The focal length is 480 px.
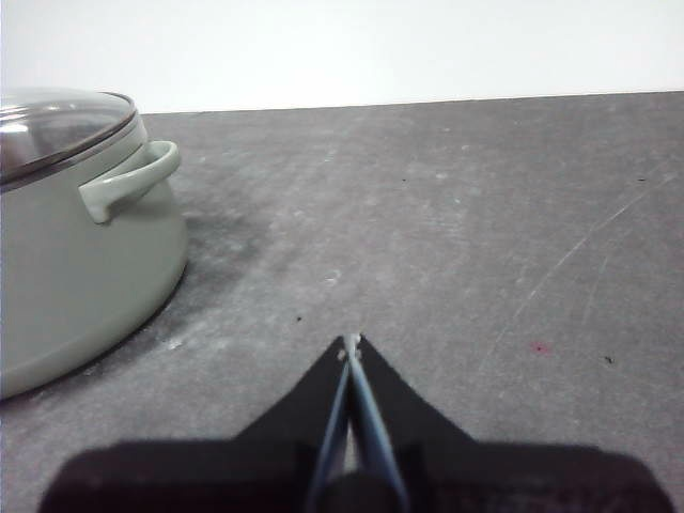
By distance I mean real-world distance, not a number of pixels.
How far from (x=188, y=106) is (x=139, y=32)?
0.450ft

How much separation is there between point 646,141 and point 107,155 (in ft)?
1.714

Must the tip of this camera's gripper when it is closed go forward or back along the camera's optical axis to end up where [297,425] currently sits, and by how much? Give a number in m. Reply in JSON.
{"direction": "back", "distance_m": 0.051}

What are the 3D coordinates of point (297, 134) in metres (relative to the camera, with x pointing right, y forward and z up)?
(-0.077, 0.700, 0.176)

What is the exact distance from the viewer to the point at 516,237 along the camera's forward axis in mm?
394

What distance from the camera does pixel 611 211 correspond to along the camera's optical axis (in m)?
0.411

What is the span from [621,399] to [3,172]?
342mm

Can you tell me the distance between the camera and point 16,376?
0.915 feet

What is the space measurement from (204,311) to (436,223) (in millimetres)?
211

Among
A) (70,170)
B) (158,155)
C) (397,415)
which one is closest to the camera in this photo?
(397,415)

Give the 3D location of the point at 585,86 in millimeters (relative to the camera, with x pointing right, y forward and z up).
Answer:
(330, 682, 238)

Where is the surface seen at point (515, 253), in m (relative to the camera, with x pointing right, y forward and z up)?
(0.129, 0.376, 0.001)

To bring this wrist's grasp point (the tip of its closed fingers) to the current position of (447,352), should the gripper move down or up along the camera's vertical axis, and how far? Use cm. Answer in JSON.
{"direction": "down", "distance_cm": 3.4}

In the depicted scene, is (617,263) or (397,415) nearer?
(397,415)

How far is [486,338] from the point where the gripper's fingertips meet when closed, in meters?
0.191

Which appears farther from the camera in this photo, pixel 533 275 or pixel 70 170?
pixel 533 275

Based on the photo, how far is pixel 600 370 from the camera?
270mm

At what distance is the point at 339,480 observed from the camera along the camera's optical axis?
0.448 feet

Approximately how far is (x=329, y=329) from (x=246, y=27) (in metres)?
0.620

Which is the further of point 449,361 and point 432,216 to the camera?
point 432,216

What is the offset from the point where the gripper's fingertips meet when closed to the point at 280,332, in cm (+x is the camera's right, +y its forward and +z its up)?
(-4.8, 19.9, -2.8)

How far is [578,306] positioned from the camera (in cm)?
31.7

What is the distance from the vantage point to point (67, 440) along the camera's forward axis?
27.6cm

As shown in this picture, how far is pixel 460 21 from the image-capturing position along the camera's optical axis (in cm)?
68.1

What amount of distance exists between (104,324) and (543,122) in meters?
0.547

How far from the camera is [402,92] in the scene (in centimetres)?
76.0

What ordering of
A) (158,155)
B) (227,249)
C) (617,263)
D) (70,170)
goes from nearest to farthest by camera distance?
1. (70,170)
2. (158,155)
3. (617,263)
4. (227,249)
